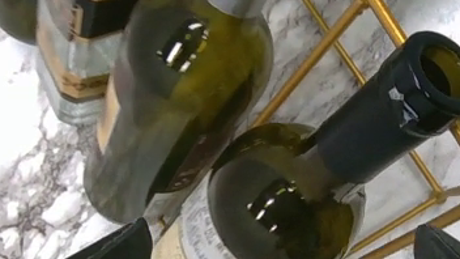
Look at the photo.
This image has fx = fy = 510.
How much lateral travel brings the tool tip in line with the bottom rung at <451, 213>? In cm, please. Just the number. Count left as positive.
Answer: -6.2
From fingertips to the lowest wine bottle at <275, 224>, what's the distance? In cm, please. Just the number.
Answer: 6.2
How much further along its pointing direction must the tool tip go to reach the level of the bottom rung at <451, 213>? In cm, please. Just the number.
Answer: 3.0
